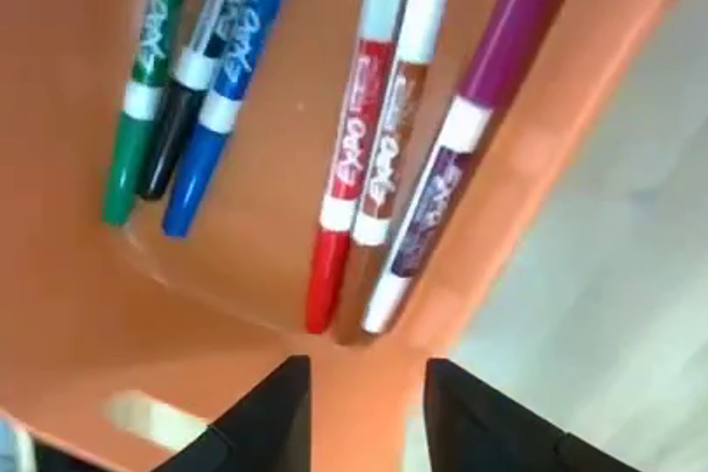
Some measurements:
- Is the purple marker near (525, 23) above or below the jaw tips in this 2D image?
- above
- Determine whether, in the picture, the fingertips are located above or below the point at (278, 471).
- above
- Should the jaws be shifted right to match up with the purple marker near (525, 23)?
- yes
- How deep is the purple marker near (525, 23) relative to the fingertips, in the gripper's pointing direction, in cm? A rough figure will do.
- about 5 centimeters
